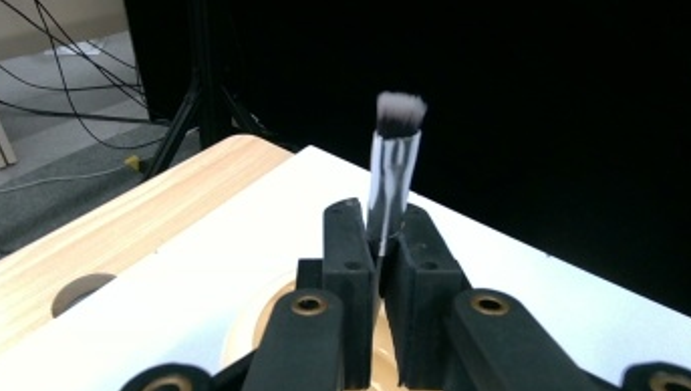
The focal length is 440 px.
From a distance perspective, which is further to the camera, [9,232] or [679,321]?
[9,232]

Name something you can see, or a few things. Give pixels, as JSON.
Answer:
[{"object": "brush", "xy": [391, 170]}]

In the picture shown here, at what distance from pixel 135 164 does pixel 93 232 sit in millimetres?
1238

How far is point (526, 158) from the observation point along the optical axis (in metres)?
0.821

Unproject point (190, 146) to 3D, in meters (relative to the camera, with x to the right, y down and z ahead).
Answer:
(-0.599, -0.190, 1.676)

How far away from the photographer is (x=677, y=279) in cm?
75.4

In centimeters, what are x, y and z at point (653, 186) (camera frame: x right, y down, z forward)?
(50.0, -1.4, 71.6)

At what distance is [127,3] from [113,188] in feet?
1.843

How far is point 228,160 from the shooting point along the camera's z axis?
46.0 centimetres

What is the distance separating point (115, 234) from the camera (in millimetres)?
361

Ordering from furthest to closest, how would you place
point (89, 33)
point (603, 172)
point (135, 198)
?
point (89, 33)
point (603, 172)
point (135, 198)

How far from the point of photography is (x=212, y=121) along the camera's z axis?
138.6cm

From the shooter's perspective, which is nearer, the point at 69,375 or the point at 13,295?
the point at 69,375

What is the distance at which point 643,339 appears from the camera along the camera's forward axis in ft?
1.026

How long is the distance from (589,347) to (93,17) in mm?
1644

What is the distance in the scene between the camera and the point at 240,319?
0.176 meters

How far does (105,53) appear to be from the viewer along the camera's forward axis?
1724mm
